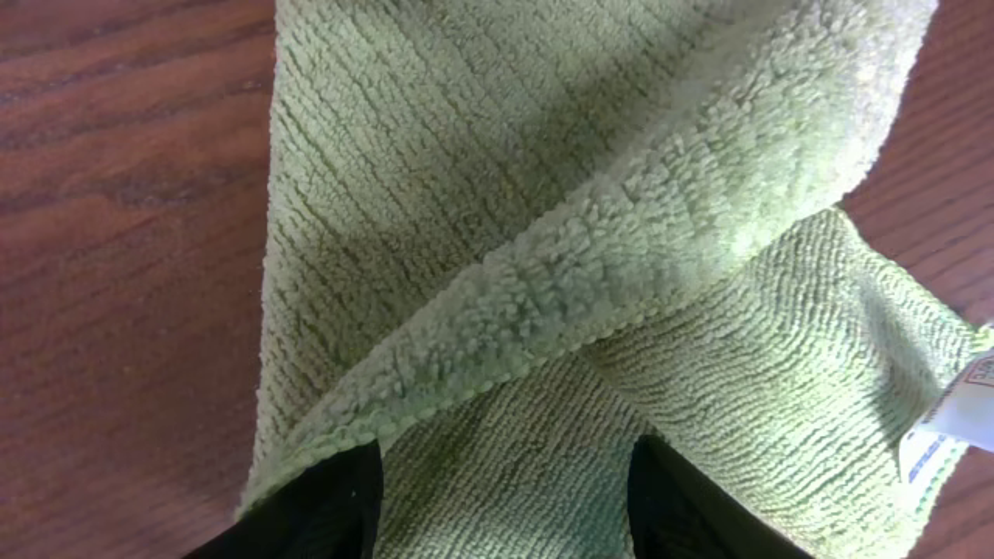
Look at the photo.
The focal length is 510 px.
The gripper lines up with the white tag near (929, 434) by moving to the right.
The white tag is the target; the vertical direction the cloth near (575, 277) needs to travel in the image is down.
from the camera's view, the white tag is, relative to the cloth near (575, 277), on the right.
